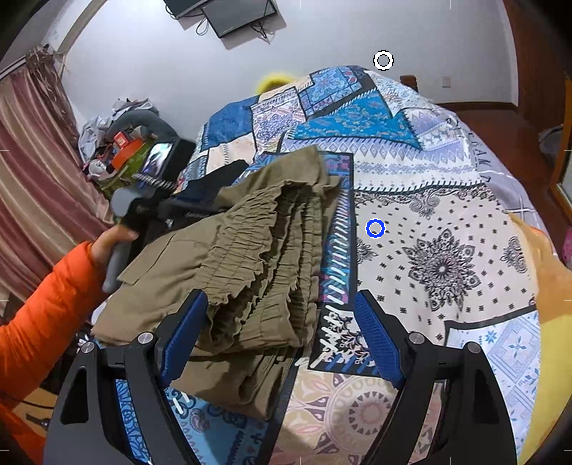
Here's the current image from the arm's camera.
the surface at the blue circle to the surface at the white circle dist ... 148.1 centimeters.
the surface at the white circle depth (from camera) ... 97.9 centimeters.
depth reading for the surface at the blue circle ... 23.9 centimeters.
